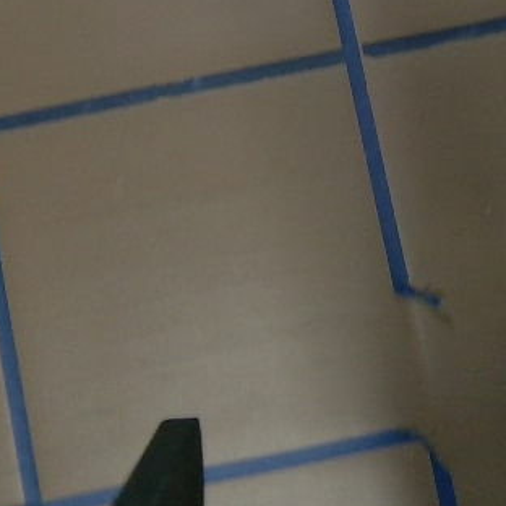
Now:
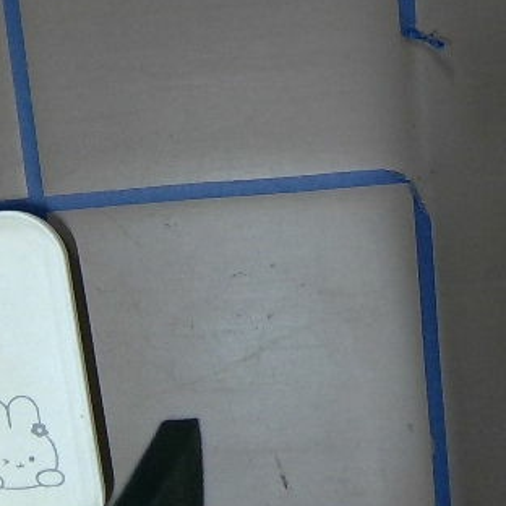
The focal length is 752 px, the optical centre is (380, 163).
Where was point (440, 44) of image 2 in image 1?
[435, 299]
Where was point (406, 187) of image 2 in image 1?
[420, 445]
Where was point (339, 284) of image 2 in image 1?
out of view
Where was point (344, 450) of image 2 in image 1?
out of view
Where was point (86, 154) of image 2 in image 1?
[86, 457]
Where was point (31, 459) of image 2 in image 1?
out of view
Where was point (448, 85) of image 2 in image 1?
[447, 336]
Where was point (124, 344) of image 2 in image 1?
out of view
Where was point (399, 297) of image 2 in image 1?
out of view
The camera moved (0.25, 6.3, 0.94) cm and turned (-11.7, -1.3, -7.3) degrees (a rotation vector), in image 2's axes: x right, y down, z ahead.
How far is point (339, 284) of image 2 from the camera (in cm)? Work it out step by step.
Match in image 1: out of view, so can't triangulate
Depth: about 47.4 cm
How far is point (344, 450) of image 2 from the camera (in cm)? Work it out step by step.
Match in image 1: out of view, so can't triangulate
Depth: about 48.7 cm
